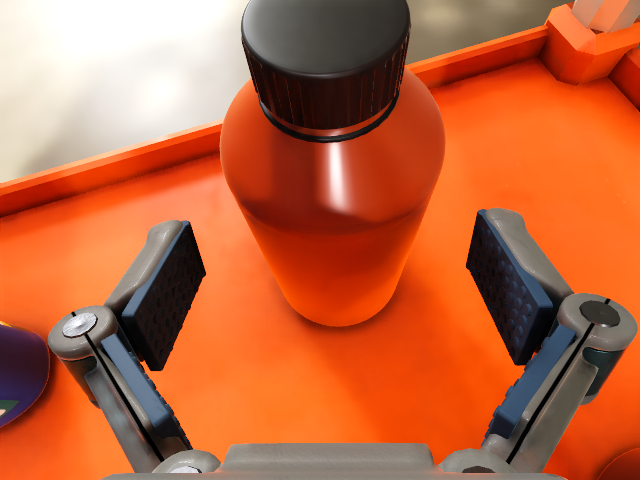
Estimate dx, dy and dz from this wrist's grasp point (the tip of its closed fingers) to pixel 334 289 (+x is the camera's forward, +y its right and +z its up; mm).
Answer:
(13, 1, -19)

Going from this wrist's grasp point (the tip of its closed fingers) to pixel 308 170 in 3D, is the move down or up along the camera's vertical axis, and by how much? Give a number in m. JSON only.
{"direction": "up", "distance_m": 0.019}

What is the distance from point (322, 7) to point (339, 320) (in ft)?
0.481

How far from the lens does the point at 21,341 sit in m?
0.198

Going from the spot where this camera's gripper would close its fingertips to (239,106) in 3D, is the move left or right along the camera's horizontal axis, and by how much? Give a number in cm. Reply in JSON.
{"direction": "left", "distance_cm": 2.8}

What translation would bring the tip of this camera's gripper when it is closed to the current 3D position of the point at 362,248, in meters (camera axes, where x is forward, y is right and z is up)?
(-0.020, 0.009, -0.002)

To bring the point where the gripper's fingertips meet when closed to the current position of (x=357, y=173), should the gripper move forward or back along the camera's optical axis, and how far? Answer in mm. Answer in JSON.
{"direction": "back", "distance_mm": 38}

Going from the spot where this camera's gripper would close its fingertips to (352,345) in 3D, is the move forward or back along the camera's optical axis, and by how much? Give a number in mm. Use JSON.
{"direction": "forward", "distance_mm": 76}

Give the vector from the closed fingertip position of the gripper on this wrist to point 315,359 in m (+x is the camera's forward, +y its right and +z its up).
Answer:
(0.074, -0.007, -0.065)

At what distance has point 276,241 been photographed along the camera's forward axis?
120 millimetres

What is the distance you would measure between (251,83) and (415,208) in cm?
6.1

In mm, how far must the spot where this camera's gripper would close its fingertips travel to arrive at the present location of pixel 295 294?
48

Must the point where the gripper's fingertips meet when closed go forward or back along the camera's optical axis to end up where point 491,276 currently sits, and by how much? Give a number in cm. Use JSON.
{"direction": "back", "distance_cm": 2.0}

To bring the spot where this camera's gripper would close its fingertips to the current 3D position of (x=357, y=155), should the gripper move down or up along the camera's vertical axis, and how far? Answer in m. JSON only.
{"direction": "up", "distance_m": 0.022}

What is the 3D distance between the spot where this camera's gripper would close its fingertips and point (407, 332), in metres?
0.102

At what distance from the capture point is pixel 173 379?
0.689 feet

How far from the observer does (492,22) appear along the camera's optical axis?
0.529 meters

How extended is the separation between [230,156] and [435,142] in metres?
0.059

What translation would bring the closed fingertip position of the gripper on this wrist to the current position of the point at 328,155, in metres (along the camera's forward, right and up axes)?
(-0.040, -0.002, 0.022)

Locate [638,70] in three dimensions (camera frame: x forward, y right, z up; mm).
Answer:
(260, 216, 115)
